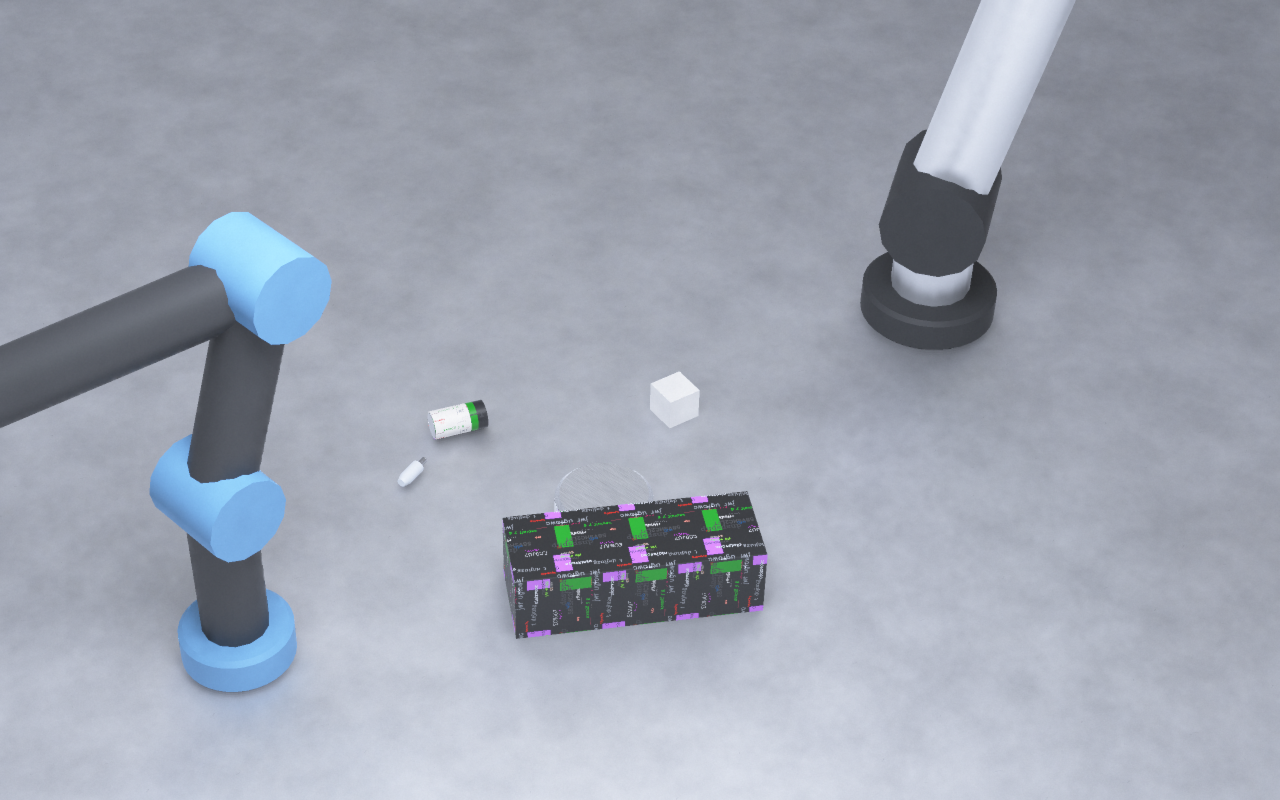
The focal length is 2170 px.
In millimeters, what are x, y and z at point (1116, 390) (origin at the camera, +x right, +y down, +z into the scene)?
(447, -9, 2033)

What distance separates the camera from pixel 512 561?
1.749m

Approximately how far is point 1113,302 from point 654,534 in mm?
615

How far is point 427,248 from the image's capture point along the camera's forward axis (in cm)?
218.0

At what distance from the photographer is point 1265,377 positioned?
2.053 m

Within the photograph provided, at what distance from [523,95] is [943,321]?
603 millimetres

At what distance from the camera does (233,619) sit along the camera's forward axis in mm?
1694

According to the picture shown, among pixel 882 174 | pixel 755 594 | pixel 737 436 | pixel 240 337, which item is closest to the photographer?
pixel 240 337

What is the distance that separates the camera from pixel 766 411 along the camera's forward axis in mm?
2000

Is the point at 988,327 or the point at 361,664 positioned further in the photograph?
the point at 988,327

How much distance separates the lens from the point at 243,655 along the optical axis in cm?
170.8

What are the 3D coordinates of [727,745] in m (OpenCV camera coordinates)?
(0.068, 0.270, 1.693)

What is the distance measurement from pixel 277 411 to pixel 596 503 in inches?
13.14

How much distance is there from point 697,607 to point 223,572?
1.279ft

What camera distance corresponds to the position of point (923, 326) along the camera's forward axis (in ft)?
6.730

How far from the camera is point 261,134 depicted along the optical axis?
7.645 ft

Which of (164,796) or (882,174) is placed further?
(882,174)
